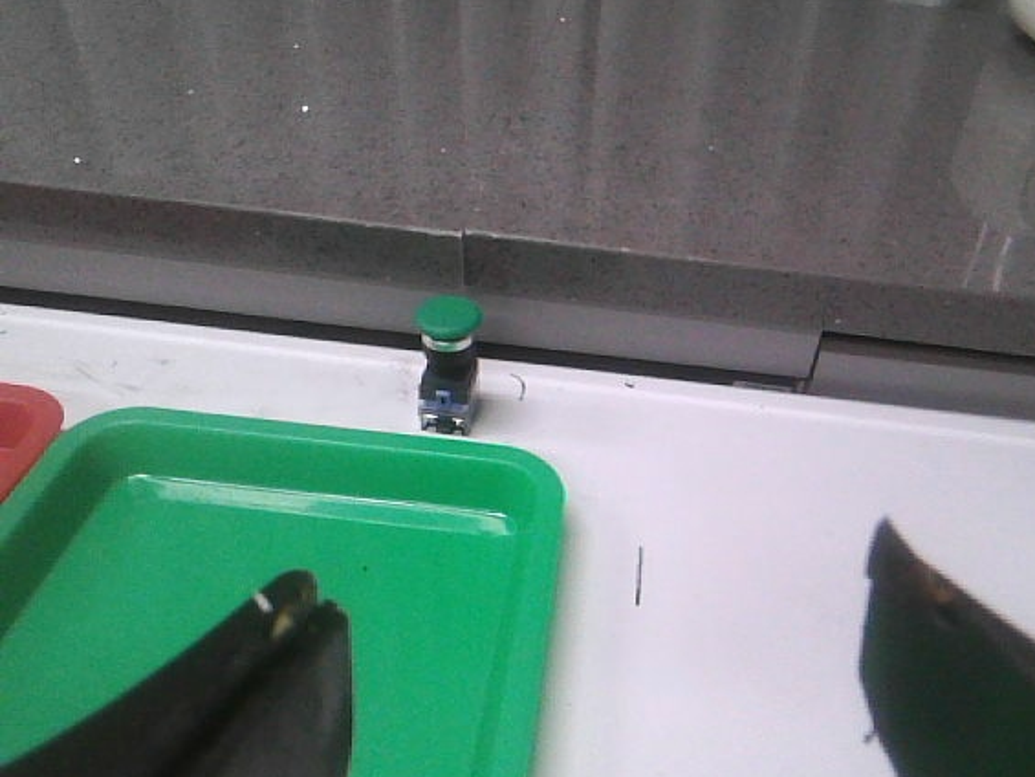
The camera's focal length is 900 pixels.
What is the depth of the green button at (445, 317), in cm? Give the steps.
Physical span ≈ 3.5 cm
Edge pixels: (416, 317), (480, 317)
Span in the image = 480 − 416 = 64 px
Distance from the camera = focal length × physical span / span in the image = 900 × 3.5 / 64 = 49.2 cm
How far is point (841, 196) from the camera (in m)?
0.62
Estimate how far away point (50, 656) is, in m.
0.40
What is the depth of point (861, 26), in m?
0.94
